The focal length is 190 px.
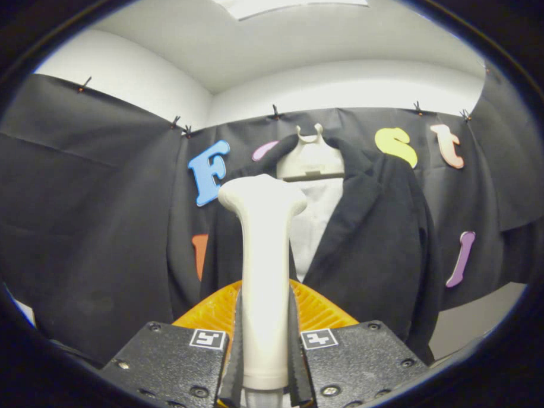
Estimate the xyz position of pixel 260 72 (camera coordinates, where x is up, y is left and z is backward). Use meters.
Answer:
(1.654, 0.118, -1.610)

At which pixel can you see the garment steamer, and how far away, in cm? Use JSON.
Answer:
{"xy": [263, 267], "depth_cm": 11.5}

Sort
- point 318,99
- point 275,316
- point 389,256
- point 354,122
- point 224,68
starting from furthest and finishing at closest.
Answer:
point 224,68
point 318,99
point 354,122
point 389,256
point 275,316

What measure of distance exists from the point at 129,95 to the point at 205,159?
1005 mm

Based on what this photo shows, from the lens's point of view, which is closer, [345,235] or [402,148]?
[345,235]

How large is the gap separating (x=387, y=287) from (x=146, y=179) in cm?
98.6

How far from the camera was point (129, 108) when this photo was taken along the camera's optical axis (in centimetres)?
64.1

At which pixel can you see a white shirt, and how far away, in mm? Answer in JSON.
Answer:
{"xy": [316, 220], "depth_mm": 308}

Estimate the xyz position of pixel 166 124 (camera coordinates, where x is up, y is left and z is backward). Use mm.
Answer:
(540, 619, -909)

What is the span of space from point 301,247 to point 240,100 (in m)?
1.924

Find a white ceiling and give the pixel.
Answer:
(263,41)

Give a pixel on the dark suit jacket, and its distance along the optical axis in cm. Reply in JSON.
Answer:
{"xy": [376, 237], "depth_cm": 26.3}

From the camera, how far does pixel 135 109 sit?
676 mm

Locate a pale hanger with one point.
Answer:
(311,157)

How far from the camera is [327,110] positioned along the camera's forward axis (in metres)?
0.883

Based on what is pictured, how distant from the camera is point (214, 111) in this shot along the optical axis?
5.859 ft

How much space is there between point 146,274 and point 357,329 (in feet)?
2.888

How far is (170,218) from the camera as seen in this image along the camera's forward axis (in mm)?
868

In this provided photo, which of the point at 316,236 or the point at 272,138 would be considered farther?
the point at 272,138

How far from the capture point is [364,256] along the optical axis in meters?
0.259

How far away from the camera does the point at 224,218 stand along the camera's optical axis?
0.367m

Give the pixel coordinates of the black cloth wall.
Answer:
(85,225)

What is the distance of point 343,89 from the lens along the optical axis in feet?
3.768
